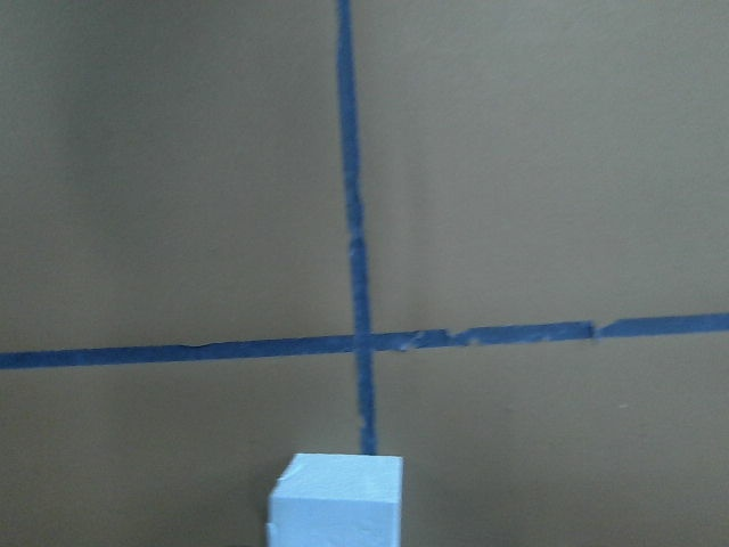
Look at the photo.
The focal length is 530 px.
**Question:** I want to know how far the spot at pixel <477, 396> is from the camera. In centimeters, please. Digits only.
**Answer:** 28.9

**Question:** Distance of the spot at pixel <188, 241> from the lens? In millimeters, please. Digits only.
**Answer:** 298

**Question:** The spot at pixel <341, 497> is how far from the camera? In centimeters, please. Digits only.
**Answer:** 23.8

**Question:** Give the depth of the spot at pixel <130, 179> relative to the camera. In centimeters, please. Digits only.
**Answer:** 29.9

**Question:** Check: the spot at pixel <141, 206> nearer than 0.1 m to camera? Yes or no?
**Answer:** no

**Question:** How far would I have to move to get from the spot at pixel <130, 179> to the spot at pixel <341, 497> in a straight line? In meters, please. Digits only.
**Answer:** 0.206

